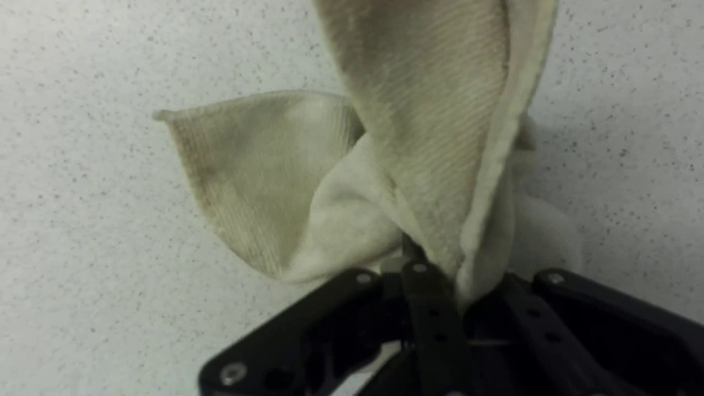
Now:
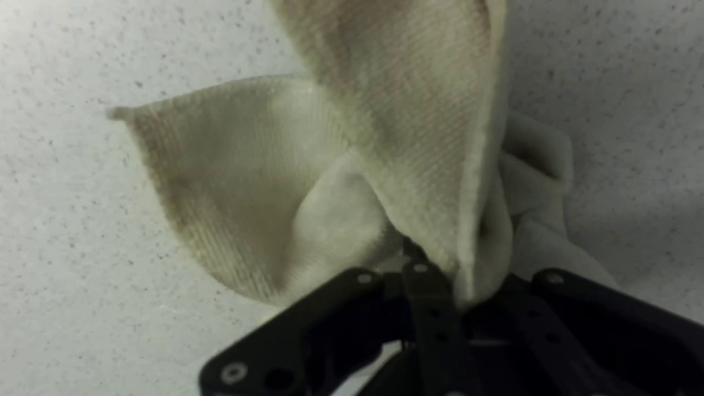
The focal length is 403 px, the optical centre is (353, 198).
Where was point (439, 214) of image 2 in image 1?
moved
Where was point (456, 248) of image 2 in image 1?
moved
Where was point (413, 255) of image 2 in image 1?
on the gripper
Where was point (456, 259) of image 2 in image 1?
moved
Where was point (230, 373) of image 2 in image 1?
on the gripper
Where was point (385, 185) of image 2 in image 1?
moved
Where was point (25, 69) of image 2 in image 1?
[16, 294]
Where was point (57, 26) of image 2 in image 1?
[52, 281]
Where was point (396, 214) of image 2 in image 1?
moved
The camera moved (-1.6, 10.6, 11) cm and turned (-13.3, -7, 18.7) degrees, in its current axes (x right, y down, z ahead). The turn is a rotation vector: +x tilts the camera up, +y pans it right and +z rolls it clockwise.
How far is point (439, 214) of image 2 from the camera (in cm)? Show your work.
Match in image 1: it moved, so can't triangulate
Depth by eye ≈ 12.9 cm
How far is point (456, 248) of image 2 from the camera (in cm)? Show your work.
Match in image 1: it moved, so can't triangulate
Depth by eye ≈ 12.7 cm
